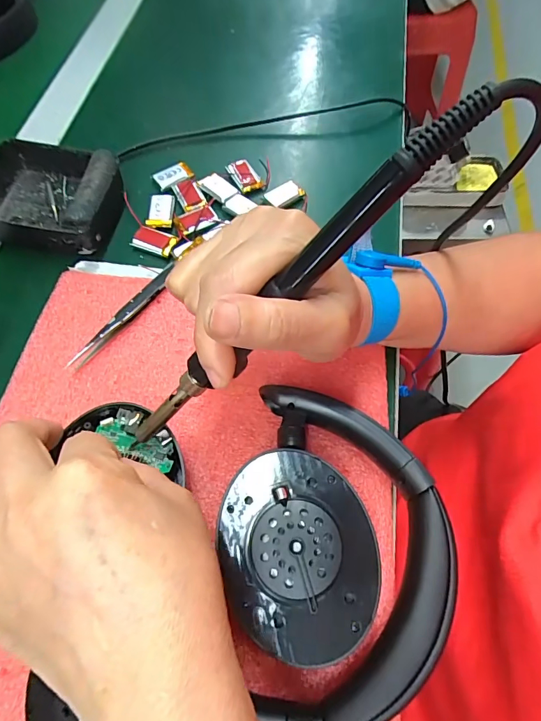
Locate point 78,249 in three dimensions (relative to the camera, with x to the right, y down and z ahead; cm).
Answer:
(-13.9, -8.1, 30.9)

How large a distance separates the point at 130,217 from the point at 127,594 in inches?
10.71

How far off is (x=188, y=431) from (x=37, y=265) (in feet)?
0.576

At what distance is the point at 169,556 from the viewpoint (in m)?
0.143

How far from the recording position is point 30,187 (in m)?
0.341

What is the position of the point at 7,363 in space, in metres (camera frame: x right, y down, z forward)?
(-0.174, 0.002, 0.282)

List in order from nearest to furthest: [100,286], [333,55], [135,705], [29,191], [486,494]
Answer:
[135,705], [486,494], [100,286], [29,191], [333,55]

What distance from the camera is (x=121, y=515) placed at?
0.142 meters

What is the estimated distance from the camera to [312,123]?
1.293 ft

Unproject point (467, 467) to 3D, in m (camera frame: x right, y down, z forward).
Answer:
(0.132, 0.072, 0.286)

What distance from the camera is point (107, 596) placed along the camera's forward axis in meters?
0.132

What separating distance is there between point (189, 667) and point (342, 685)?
9.4 centimetres

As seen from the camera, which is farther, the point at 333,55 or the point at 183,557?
the point at 333,55

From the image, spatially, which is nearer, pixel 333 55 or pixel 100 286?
pixel 100 286

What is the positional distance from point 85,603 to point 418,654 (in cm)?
13.8

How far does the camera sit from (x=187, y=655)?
12.9 cm

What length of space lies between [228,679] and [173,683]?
18 mm

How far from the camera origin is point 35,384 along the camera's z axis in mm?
261

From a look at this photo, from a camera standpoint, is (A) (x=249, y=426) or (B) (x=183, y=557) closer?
(B) (x=183, y=557)

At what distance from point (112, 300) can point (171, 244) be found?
64mm

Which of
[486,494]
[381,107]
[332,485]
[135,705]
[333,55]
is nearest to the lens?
[135,705]

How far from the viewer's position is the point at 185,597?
0.451ft

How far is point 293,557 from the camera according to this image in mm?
193
